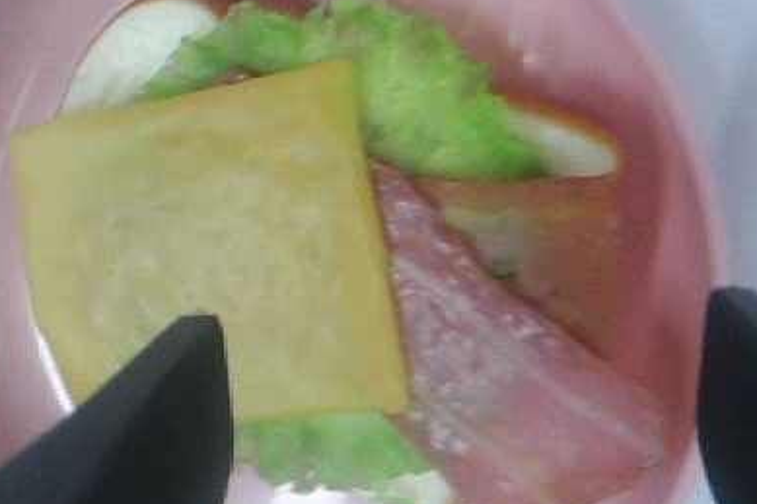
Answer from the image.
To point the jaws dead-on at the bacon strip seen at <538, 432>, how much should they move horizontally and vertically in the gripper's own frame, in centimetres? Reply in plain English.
Shift it 2.3 cm to the right and 7.3 cm down.
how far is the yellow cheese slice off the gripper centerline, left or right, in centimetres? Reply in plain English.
Close to 5.0 cm to the left.
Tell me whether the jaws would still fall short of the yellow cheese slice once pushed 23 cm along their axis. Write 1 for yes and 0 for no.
0
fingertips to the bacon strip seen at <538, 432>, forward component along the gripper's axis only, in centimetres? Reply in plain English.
Approximately 7.9 cm.
